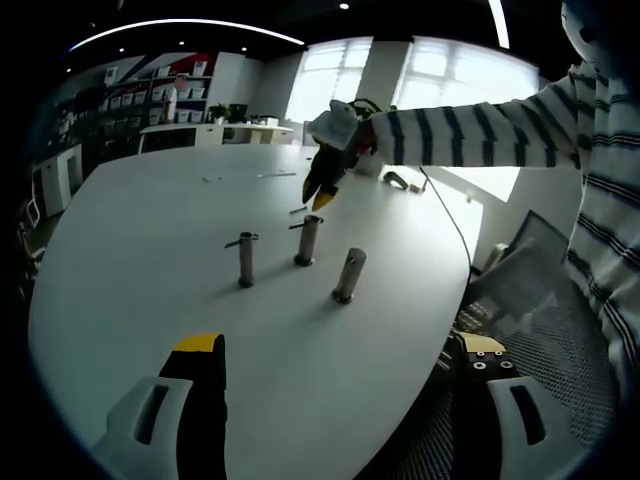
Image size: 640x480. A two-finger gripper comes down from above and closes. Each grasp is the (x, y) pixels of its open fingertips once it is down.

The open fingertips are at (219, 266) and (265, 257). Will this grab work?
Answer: Yes

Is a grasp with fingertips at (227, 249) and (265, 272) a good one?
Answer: Yes

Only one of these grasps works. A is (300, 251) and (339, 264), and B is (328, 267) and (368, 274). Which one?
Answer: B

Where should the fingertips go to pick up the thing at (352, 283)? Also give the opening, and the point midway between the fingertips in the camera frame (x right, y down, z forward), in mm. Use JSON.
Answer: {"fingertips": [[331, 275], [367, 278]], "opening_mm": 41, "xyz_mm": [15, 34, 227]}

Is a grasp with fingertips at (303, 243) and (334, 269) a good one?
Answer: No

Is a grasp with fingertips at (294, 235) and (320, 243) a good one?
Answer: Yes

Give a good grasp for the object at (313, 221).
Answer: [[291, 236], [322, 243]]

